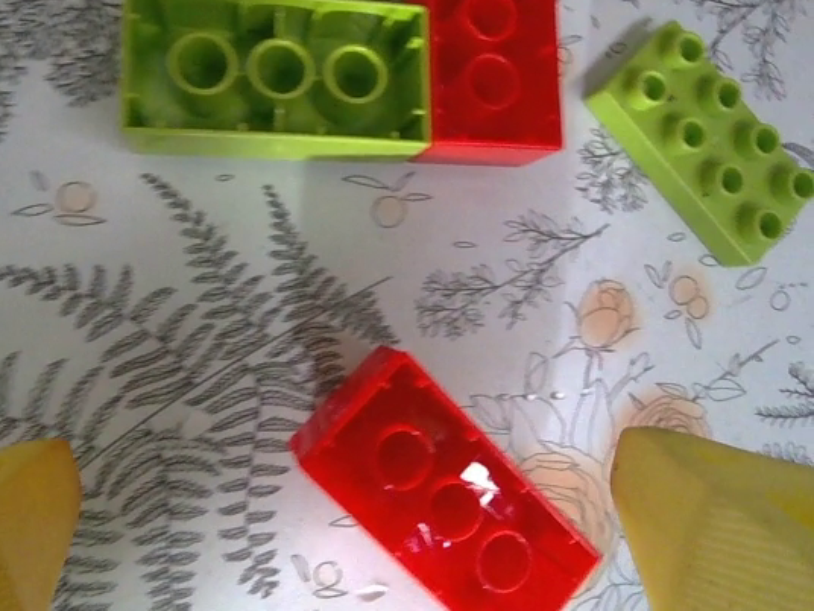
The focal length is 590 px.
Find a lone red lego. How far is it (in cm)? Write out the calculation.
Position in the image: (442, 497)
Opposite edges: (392, 555), (498, 449)
Apparent size = sqrt((498 - 392)^2 + (555 - 449)^2) = 150 px
Actual size: about 3.0 cm
Depth = focal length * actual size / apparent size = 590 * 3.0 / 150 = 11.8 cm
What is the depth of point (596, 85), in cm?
16.2
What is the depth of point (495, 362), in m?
0.15
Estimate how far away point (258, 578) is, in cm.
13.4
